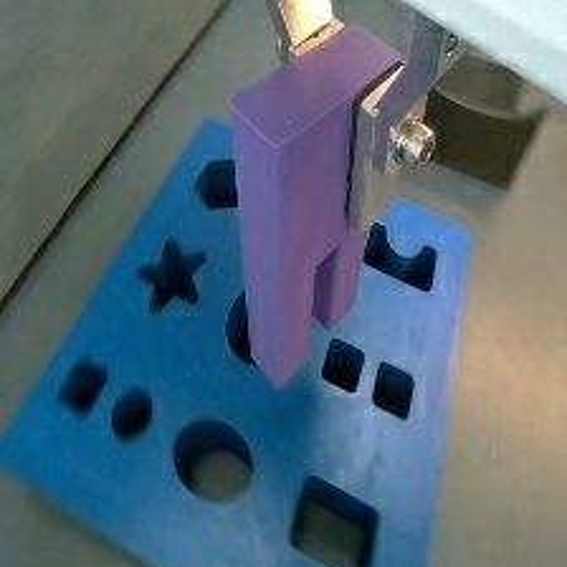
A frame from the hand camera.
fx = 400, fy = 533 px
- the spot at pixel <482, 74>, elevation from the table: 1.2 in
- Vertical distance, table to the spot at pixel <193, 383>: 2.0 in
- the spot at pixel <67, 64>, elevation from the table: 2.2 in
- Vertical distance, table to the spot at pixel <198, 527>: 2.0 in
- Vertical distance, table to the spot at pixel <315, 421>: 2.0 in
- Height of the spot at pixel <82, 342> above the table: 2.0 in
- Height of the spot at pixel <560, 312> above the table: 0.0 in
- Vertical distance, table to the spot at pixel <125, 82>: 0.9 in
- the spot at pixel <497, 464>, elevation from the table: 0.0 in
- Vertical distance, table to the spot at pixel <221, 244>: 2.0 in
